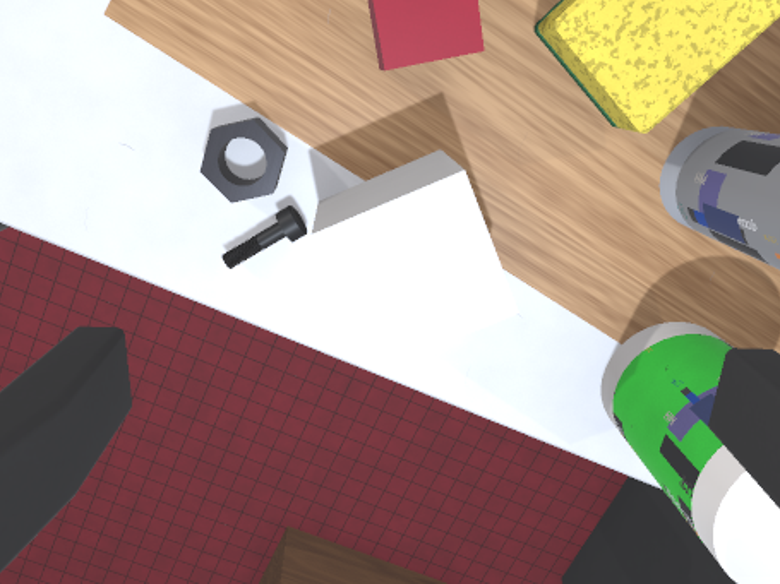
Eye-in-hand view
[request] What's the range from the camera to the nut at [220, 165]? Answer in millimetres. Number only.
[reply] 271
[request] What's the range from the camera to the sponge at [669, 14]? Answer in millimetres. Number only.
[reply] 241
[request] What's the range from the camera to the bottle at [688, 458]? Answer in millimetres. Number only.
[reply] 241
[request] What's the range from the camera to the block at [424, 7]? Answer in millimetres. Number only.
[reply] 232
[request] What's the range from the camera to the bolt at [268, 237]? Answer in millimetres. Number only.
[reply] 283
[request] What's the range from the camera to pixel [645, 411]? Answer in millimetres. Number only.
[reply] 275
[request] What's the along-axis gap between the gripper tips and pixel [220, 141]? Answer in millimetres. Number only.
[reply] 178
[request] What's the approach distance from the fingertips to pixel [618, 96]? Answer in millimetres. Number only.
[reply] 171
